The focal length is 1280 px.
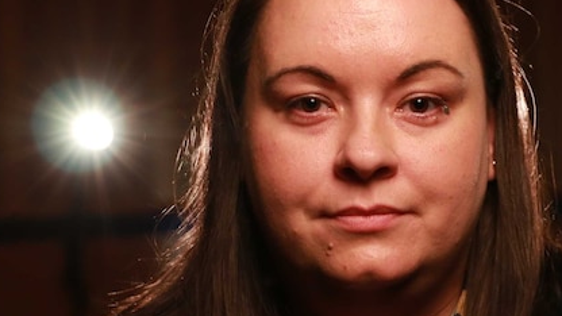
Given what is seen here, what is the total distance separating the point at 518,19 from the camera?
18.7 feet

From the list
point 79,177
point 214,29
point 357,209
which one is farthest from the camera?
point 79,177

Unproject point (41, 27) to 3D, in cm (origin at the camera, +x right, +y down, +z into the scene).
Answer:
(-93, -51, 503)

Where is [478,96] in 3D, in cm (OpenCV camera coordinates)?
(22, -7, 139)

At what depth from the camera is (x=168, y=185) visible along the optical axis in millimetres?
5259

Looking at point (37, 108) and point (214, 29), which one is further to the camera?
point (37, 108)

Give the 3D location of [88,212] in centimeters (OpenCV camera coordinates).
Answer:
(-76, 22, 512)

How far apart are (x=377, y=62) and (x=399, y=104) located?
0.05 metres

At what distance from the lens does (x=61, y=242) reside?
16.7 ft

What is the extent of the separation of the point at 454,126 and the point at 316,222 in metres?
0.18

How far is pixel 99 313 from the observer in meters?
5.03

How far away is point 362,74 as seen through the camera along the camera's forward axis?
4.33 feet

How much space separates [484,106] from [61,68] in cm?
382

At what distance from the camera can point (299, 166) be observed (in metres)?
1.32

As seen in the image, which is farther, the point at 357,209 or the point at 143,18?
the point at 143,18

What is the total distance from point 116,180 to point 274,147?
3909mm

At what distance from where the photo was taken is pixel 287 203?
1330mm

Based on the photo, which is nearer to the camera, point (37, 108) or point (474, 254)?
point (474, 254)

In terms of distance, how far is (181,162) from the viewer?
1813 mm

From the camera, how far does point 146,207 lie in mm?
5257

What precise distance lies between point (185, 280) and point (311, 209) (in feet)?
1.01

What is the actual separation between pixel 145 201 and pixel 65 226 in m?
0.35

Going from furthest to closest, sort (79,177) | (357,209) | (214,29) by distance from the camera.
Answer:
(79,177), (214,29), (357,209)
